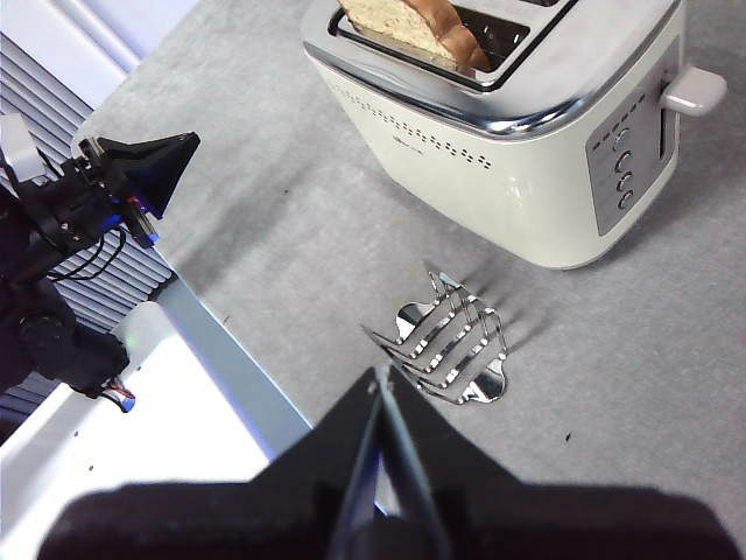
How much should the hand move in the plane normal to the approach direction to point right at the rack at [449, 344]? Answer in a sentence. The in-plane displacement from the gripper axis to the rack at [449, 344] amounts to 54 millimeters right and 133 millimeters down.
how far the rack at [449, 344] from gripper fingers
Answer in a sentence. The rack at [449, 344] is located 311 millimeters from the end effector's fingertips.
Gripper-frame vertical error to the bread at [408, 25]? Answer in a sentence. For the arm to point straight at the bread at [408, 25], its up/down shift in the gripper's frame is 99 millimeters up.
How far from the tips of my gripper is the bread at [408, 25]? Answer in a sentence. The straight-line distance between the gripper tips and the bread at [408, 25] is 269 millimeters.
